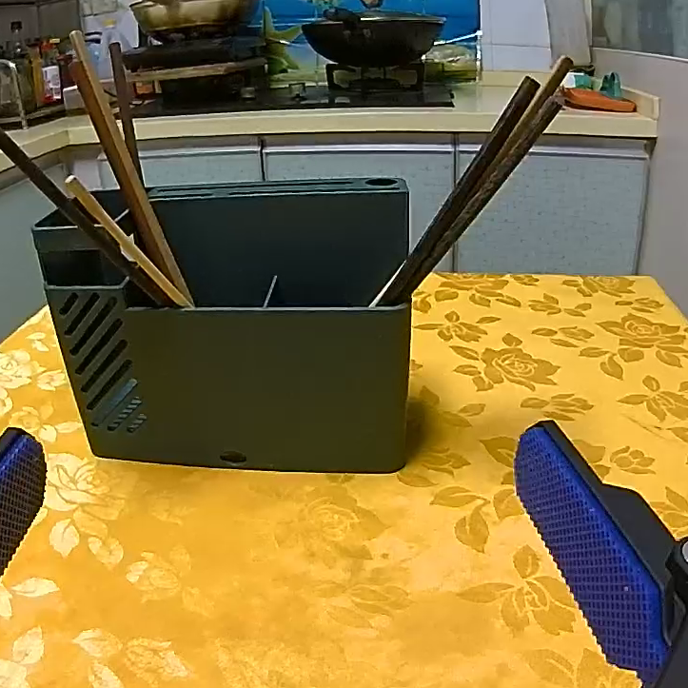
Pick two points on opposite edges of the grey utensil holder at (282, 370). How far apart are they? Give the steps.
True size ~ 17.4 cm
Edge pixels: (219, 185), (226, 465)
Size in the image = sqrt((226 - 219)**2 + (465 - 185)**2) = 280 px
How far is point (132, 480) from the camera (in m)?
0.353
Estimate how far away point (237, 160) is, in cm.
112.9
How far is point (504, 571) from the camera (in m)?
0.258
